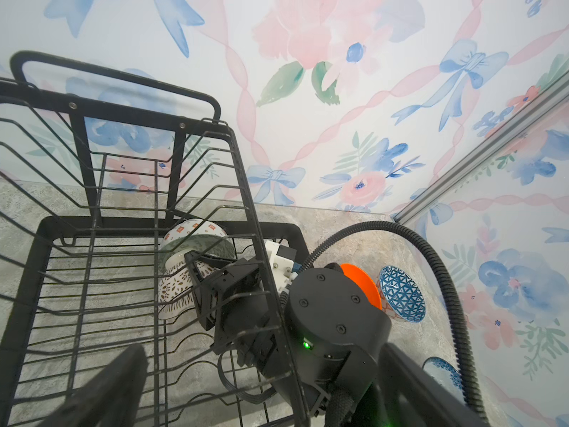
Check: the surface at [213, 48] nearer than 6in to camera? No.
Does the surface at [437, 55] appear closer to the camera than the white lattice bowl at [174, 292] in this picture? No.
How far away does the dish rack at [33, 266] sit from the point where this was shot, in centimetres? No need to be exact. 26
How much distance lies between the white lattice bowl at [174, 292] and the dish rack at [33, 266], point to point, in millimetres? 181
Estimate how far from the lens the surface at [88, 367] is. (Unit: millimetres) 268
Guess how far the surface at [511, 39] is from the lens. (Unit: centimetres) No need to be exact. 46
